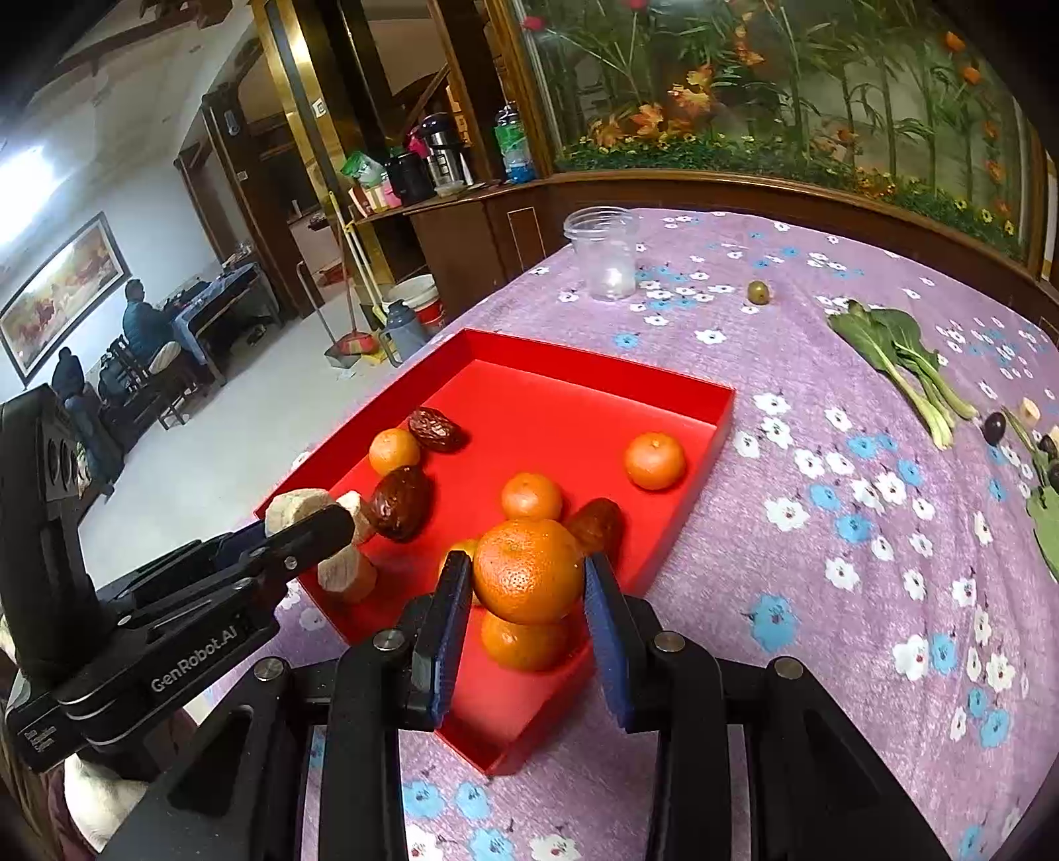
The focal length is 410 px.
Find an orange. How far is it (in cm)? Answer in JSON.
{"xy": [527, 563], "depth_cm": 10.7}
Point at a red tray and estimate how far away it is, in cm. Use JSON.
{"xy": [553, 410], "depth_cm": 28.6}
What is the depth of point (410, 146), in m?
1.439
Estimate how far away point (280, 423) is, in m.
1.927
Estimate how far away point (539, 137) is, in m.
1.099
